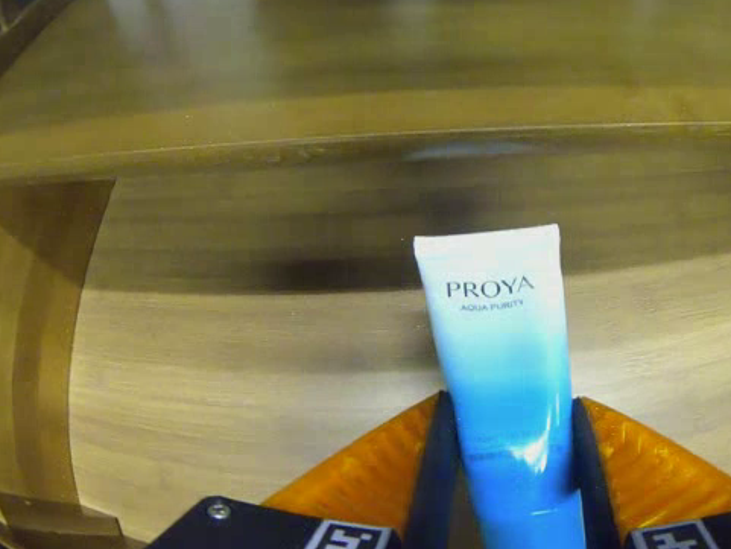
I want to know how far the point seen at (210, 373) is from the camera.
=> Somewhere near 24.2 cm.
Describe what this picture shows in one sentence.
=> A gripper with orange and black fingers holds a blue and white PROYA tube in front of wood-grained surfaces.
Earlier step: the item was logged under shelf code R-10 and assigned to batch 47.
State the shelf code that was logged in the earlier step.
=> The shelf code logged was R-10.
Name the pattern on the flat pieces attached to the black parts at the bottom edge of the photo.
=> Black and white square markers
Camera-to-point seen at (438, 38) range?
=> Approximately 17.0 cm.
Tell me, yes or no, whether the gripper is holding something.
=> Yes, the gripper is holding something.
